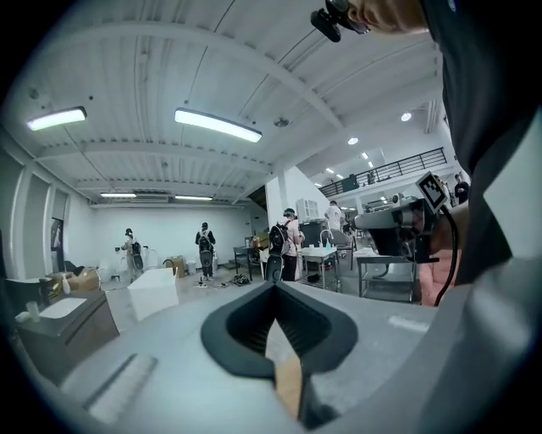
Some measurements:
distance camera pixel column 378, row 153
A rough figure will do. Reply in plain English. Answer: Pixel column 378, row 153 has a depth from the camera of 491 cm.
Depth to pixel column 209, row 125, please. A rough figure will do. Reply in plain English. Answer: Pixel column 209, row 125 is at a depth of 128 cm.
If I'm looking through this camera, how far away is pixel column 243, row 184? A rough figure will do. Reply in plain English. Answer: From where the picture was taken, pixel column 243, row 184 is about 409 cm away.
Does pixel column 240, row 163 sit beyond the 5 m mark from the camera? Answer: No
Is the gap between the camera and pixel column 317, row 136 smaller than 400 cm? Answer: Yes
